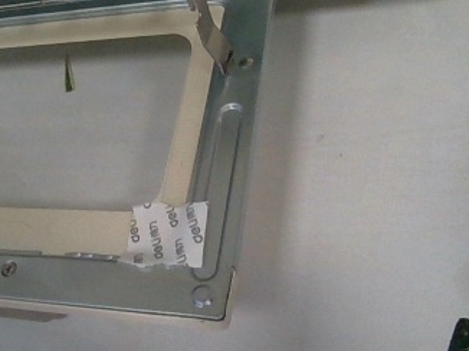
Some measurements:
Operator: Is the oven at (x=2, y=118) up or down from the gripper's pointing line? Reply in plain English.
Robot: In the gripper frame, the vertical direction toward the oven at (x=2, y=118) is down.
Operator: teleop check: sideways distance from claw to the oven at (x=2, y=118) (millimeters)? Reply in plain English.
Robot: Taken left-right from the claw, the oven at (x=2, y=118) is located 93 millimeters to the left.
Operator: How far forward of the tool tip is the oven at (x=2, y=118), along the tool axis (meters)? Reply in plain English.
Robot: Along the tool axis, the oven at (x=2, y=118) sits beyond the tool tip by 0.218 meters.
